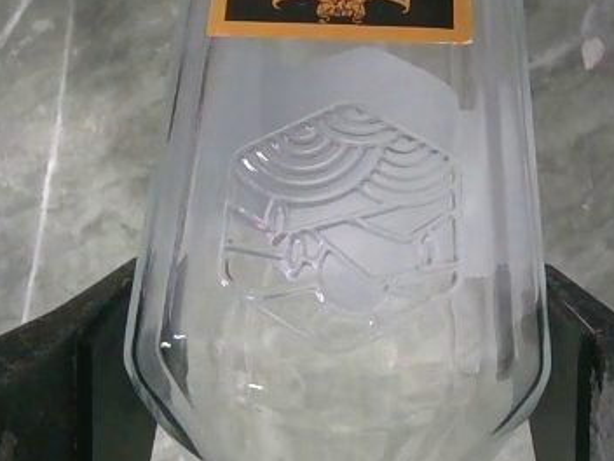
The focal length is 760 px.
> camera to the spot at pixel (368, 323) distance pls
Give it in inches.
~4.5 inches
> camera to the spot at pixel (156, 68) distance pls
Give it in inches.
~11.7 inches
> camera to the spot at pixel (602, 329) distance pls
Give it in inches.
~4.1 inches
> camera to the spot at pixel (407, 447) distance pls
Give it in inches.
~4.6 inches
> camera to the spot at pixel (61, 407) distance pls
Give it in inches.
~4.0 inches
> camera to the spot at pixel (302, 180) distance pls
Give it in inches.
~4.7 inches
> how far is the spot at pixel (156, 68) from the spot at pixel (61, 407) in real life
Give it in inches.
~8.5 inches
